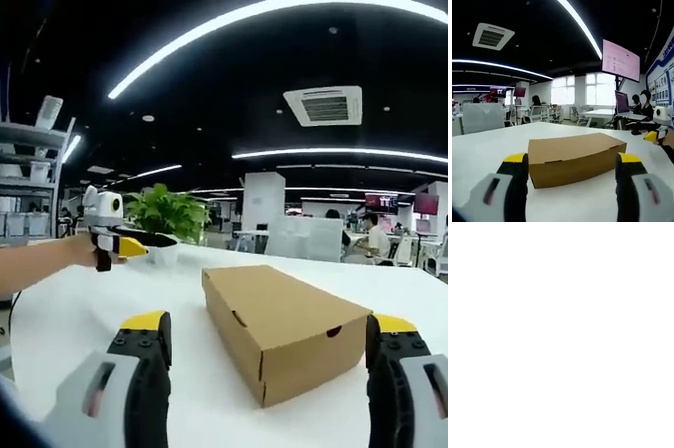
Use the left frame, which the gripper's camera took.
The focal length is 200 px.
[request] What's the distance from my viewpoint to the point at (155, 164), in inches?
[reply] 202 in.
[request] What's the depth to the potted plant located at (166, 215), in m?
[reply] The camera is 0.76 m from the potted plant located at (166, 215).
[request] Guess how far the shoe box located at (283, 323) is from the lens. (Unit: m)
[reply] The shoe box located at (283, 323) sits about 0.18 m away.
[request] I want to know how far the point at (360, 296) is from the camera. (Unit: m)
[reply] The camera is 0.42 m from the point at (360, 296).
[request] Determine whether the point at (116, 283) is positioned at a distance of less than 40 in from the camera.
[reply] yes
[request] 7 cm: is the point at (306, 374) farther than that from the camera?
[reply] yes
